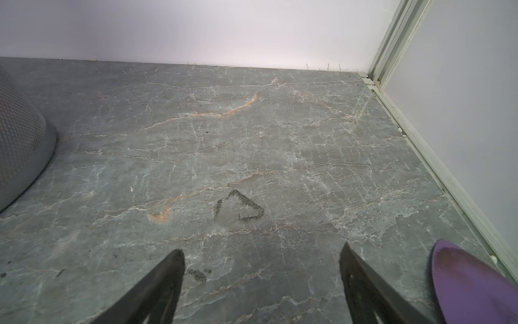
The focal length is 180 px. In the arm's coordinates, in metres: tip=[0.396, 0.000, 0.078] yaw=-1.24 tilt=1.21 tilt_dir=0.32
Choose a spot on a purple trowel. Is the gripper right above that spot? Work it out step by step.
Purple trowel: at (477, 297)
Going straight down, the gripper lands at: (257, 285)
Gap right in the picture ≈ 0.162 m
Gap up in the picture ≈ -0.009 m
Picture right, in the arm's axes = (cos(yaw), sin(yaw)) = (cos(-1.24), sin(-1.24)) = (0.325, -0.946)
Picture up, in the arm's axes = (-sin(yaw), cos(yaw)) = (0.946, 0.325)
Move = gap right × picture right + gap up × picture up = 0.162 × (0.325, -0.946) + (-0.009) × (0.946, 0.325) = (0.044, -0.156) m
Target = tip + move = (0.396, 0.000) + (0.044, -0.156) = (0.440, -0.156) m
Length of the move = √(0.044² + (-0.156)²) = 0.162 m
Lined up (within 0.02 m)? 0.162 ≥ 0.02, so no
